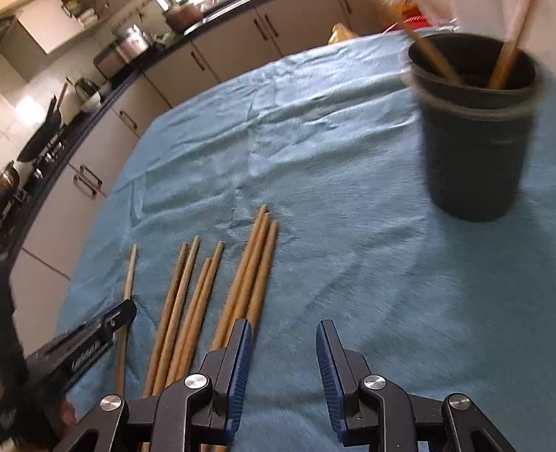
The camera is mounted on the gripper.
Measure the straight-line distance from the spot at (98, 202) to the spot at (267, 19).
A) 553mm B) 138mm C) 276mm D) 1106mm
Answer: D)
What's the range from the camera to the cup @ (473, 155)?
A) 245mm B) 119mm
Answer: B)
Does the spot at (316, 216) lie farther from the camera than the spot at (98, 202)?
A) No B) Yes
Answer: A)
